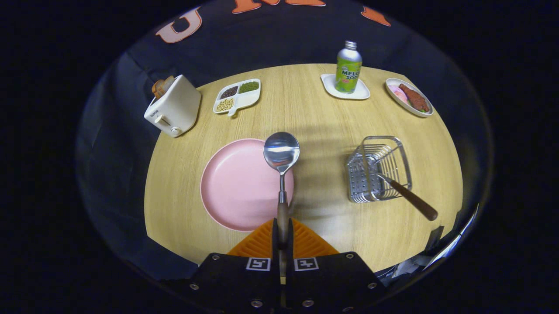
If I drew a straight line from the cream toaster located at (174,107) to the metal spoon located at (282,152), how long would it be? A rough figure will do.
That's roughly 379 mm.
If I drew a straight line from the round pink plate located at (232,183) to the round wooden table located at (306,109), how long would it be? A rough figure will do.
That's roughly 273 mm.
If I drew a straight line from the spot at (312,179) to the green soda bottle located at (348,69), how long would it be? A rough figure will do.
That's roughly 314 mm.
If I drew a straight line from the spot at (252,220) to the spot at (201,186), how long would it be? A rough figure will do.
That's roughly 138 mm.
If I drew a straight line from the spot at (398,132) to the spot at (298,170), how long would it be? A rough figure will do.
That's roughly 280 mm.
